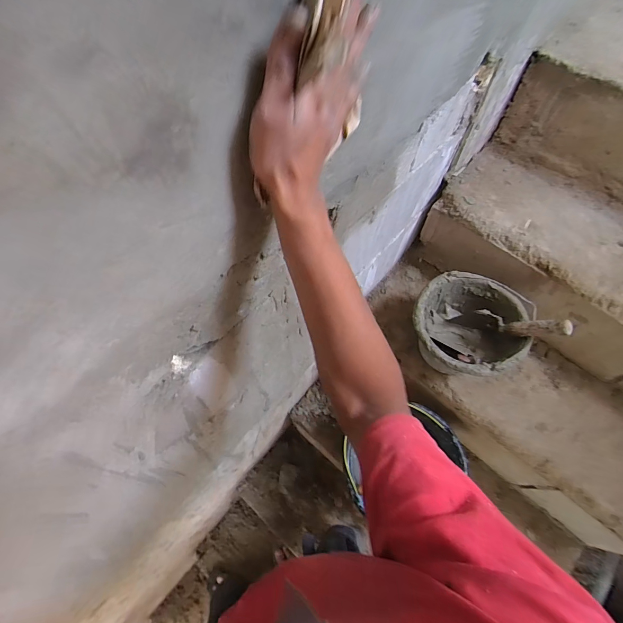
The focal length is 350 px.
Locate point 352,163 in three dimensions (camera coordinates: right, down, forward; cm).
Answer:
(5.4, -19.6, 46.4)

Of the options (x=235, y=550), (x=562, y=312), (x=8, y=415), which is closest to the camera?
(x=8, y=415)

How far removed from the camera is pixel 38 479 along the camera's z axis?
0.348 m

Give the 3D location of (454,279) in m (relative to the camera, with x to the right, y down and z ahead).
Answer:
(0.345, -0.077, 0.843)

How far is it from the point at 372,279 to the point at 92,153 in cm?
77.9

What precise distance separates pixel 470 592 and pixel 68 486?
0.423 m

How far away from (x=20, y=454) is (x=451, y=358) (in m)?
0.713

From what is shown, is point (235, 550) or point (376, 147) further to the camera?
point (235, 550)

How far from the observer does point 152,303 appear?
329 millimetres

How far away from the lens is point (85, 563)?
1.794ft

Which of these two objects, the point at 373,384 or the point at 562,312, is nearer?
the point at 373,384

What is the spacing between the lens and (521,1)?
0.571 metres

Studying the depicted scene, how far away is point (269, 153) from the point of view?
0.933 ft

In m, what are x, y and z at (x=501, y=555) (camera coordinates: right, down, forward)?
(0.121, 0.155, 0.223)

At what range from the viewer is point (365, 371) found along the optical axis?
358 mm

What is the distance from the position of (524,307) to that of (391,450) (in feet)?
2.179

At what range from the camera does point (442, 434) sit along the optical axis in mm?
893

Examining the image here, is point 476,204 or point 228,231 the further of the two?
point 476,204

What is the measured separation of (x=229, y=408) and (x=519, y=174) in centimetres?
93.1

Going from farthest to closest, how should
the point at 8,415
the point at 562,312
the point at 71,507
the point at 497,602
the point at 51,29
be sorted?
the point at 562,312
the point at 71,507
the point at 8,415
the point at 497,602
the point at 51,29

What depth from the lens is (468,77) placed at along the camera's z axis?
23.51 inches

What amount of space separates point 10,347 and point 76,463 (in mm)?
208

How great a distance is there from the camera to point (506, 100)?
2.875 ft
